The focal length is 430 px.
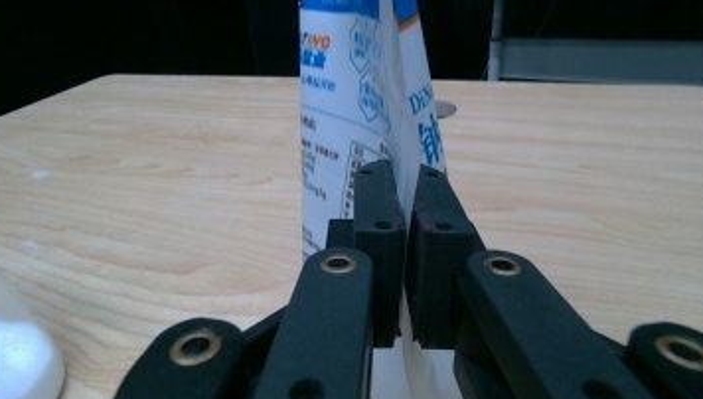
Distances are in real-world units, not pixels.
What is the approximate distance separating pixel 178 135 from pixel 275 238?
0.226 m

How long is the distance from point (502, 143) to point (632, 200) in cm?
10.6

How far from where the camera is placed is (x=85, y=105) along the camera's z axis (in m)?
0.559

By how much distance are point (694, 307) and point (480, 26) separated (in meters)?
1.514

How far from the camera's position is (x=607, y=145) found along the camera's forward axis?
0.317 metres

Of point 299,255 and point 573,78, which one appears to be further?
point 573,78

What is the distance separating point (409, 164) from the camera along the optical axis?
97 mm

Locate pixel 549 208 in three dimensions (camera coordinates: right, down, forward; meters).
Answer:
(0.123, 0.005, 0.263)

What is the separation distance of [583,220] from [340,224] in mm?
207

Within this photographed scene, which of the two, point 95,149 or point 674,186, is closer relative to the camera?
point 674,186

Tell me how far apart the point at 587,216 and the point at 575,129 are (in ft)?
0.400

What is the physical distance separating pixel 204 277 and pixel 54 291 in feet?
0.297

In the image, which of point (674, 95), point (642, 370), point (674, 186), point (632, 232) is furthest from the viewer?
point (674, 95)

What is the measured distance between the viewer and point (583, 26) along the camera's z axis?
4.489ft

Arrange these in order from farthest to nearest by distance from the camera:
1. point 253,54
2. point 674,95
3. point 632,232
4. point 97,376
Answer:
point 253,54, point 674,95, point 632,232, point 97,376

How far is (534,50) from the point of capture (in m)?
1.463

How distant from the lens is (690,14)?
3.998 feet

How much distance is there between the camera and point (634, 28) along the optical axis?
1.303 m

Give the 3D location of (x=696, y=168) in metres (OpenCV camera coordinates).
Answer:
(0.229, -0.020, 0.277)

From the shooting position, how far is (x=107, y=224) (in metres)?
0.310

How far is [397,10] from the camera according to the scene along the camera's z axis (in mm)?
96

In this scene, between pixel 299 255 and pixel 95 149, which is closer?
pixel 299 255

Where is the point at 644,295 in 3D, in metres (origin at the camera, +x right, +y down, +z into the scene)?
(0.138, 0.045, 0.199)
